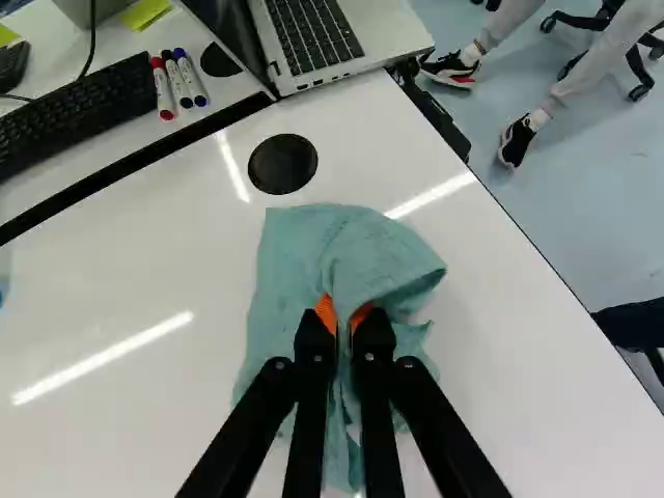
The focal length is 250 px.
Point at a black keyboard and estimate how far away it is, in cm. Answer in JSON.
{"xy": [314, 31], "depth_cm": 35.4}
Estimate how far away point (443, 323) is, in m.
0.244
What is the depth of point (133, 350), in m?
0.258
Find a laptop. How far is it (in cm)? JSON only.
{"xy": [298, 46], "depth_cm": 34.6}
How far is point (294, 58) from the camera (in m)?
0.339
